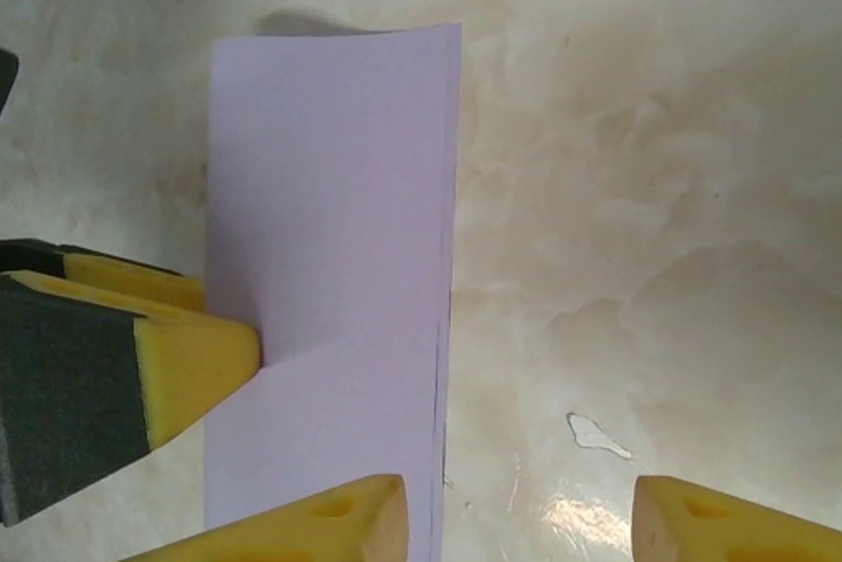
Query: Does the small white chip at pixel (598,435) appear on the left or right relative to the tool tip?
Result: Right!
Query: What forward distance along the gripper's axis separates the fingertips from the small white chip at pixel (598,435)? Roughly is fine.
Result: Something like 4 cm.
